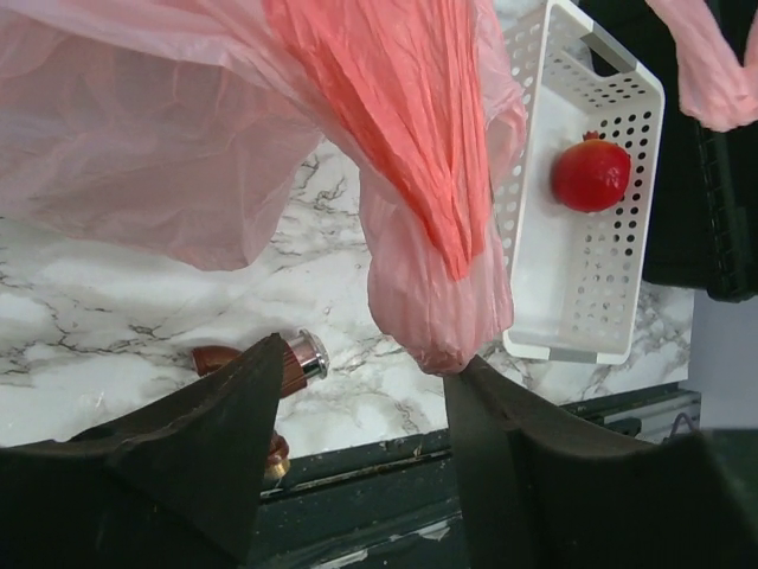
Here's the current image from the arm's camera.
To move the red fruit at pixel column 593, row 171 off the picture by the shortest route, should it be slid left or right? Return JSON. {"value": "right"}
Which answer, left or right, is the mistaken side of the gripper where the red fruit at pixel column 593, row 171 sits in the camera view? Return JSON. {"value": "left"}
